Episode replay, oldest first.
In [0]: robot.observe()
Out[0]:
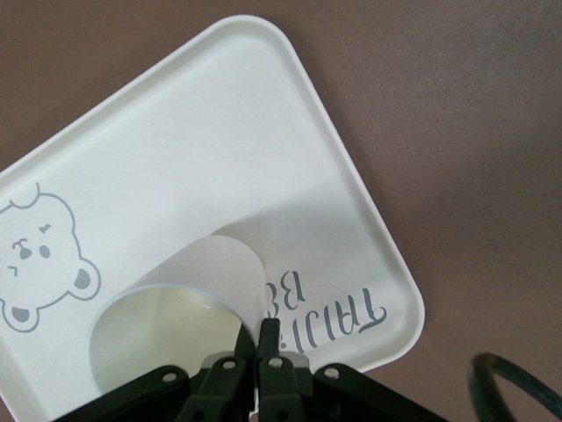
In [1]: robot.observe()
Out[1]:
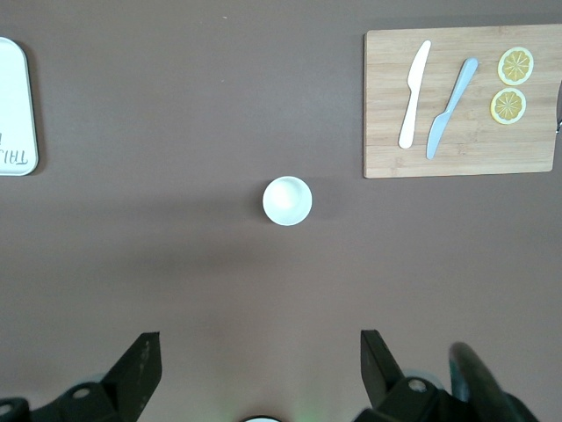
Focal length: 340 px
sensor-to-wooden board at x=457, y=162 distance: 58.5 cm.
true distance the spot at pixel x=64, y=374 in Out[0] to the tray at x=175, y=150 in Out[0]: 19.1 cm.
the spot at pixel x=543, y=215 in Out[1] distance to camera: 61.7 cm.
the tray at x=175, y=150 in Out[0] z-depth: 21.2 cm.
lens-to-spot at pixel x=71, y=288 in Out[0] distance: 23.8 cm.
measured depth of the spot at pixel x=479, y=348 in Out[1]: 66.5 cm.
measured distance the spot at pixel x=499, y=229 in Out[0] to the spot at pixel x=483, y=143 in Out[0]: 4.9 cm.
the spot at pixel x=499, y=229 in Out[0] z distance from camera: 19.2 cm.
